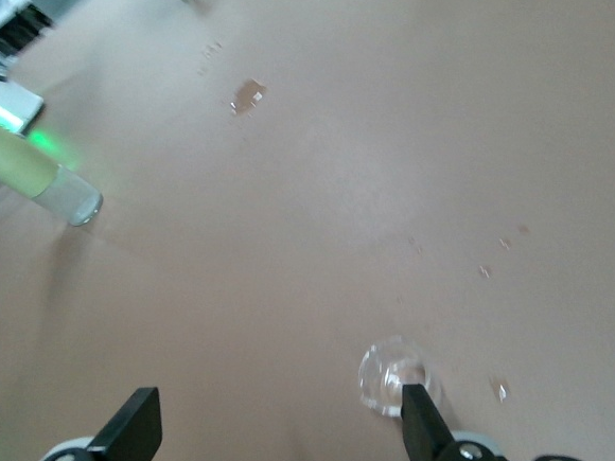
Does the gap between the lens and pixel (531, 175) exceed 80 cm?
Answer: no
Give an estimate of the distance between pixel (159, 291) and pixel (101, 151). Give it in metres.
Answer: Looks like 0.435 m.
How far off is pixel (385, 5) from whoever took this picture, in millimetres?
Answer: About 621 mm.
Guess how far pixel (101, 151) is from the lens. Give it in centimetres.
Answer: Maybe 80.9 cm.
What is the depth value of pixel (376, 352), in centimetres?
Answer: I'd estimate 35.1 cm.
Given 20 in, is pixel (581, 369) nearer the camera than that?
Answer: yes
